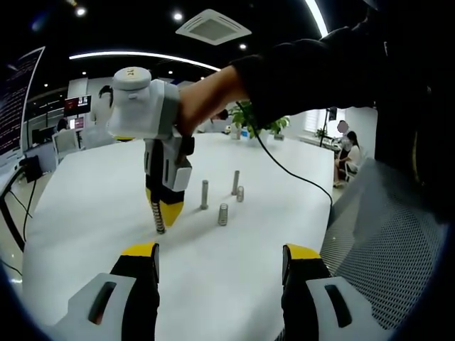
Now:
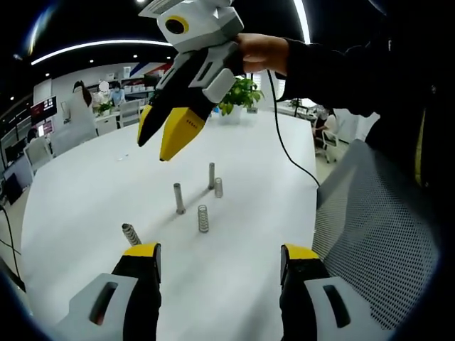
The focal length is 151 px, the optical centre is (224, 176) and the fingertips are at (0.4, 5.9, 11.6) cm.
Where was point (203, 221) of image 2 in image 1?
[223, 217]
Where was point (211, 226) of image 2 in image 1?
[229, 223]
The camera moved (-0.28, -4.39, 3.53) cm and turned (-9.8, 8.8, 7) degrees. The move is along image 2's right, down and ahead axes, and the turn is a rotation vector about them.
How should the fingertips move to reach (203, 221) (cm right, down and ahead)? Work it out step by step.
In image 1: (223, 217)
Lens distortion: small
Without the rotation = (223, 217) rotated by (9.8, -8.8, -7) degrees = (203, 192)
Disparity in y = 192 − 221 = -29 px
Pixels from centre = 192 − 176 = 16 px
Depth = (focal length × move down − pixels from centre × move ahead) ÷ disparity = (151 × (-4.39) − 16 × 3.53) ÷ (-29) = (-662.89 − 56.48) ÷ (-29) = -719.37 ÷ (-29) = 24.8 cm
Right of the camera ≈ -3.5 cm
Down from the camera ≈ 7.7 cm
From the fingertips = (right, down, depth) − fingertips = (-3.5, 7.7, 24.8) − (0.4, 5.9, 11.6) = (-3.9, 1.8, 13.2) cm
If I closed now, would that point be between the fingertips? no
